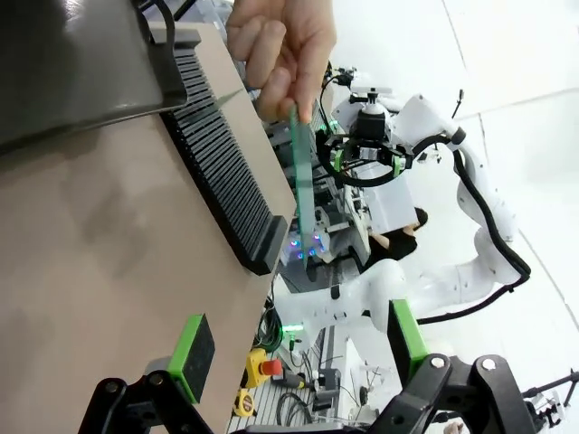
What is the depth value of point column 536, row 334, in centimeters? 248.6 cm
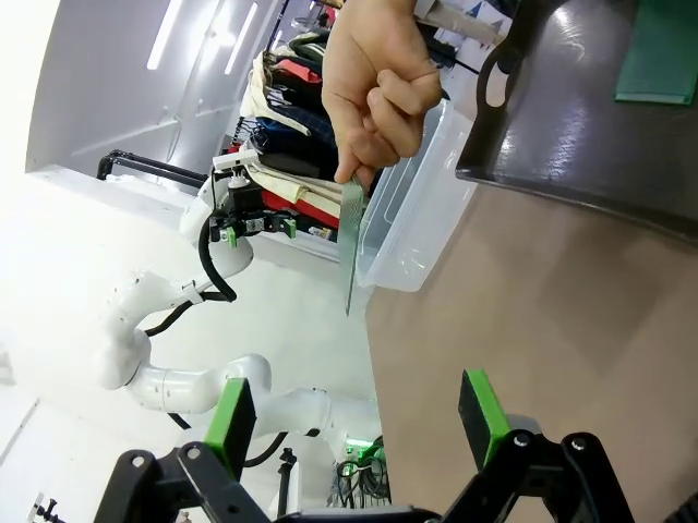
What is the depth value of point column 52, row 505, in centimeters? 52.8 cm
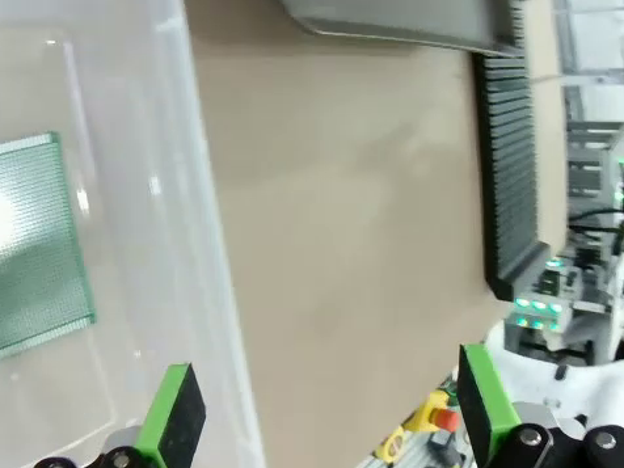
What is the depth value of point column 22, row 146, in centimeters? 23.7 cm
